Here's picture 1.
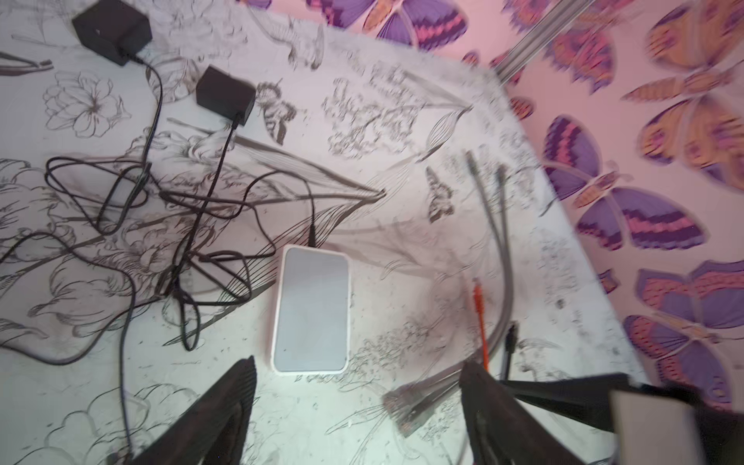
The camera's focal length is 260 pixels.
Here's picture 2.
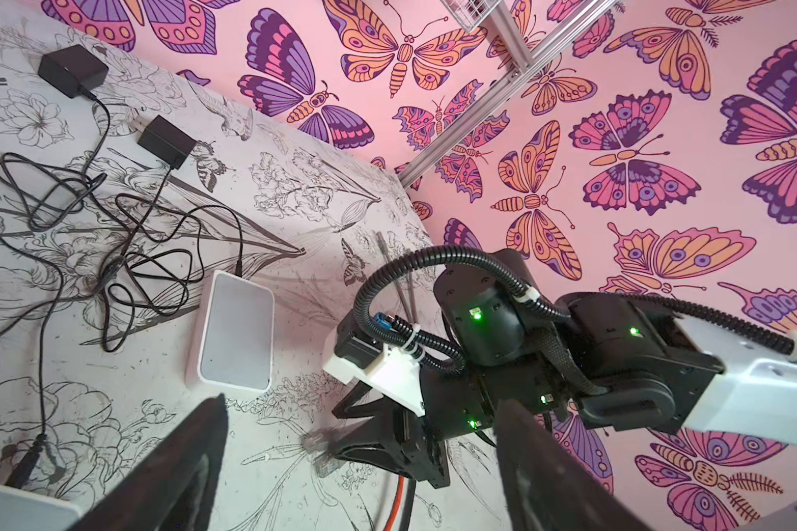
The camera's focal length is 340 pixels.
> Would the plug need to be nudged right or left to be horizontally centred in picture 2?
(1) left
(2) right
2
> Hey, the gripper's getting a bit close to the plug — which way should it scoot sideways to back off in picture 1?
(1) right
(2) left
1
